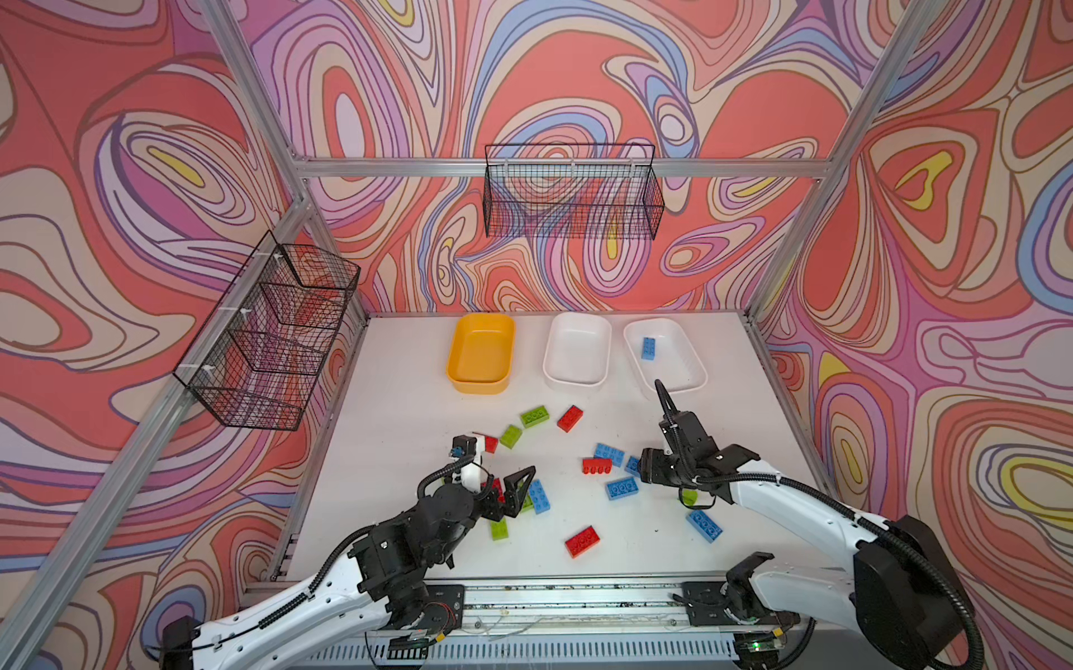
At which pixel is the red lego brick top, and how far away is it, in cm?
(567, 422), 99.1 cm
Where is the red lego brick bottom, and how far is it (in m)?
(578, 545), 0.808 m
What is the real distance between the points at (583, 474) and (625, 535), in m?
0.150
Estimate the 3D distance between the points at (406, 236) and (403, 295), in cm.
20.9
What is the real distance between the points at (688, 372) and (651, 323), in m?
0.166
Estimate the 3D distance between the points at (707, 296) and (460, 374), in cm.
78.9
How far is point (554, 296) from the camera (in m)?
1.254
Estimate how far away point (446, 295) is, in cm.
124.1
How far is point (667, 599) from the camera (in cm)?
77.3
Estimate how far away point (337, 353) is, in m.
1.152
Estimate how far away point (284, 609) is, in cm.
48.1
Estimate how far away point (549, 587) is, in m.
0.778
